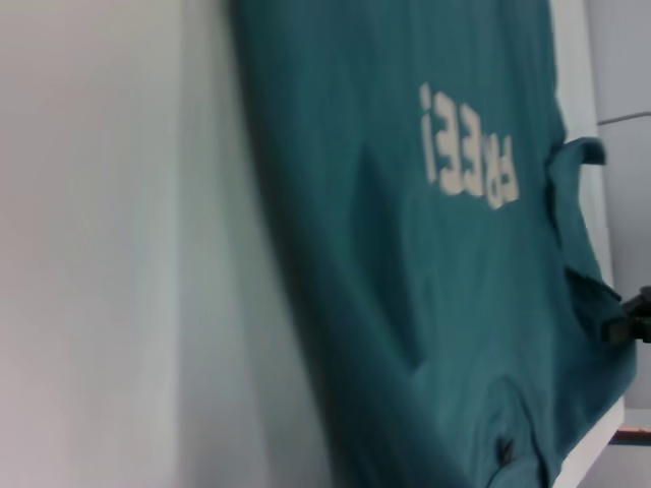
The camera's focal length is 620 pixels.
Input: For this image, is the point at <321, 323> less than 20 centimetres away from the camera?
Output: no
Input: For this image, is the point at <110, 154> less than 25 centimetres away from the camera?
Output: yes
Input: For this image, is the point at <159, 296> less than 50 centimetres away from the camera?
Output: yes
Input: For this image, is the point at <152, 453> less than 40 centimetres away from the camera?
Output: yes
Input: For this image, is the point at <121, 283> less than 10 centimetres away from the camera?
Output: no
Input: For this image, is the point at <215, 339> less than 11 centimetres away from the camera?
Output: no
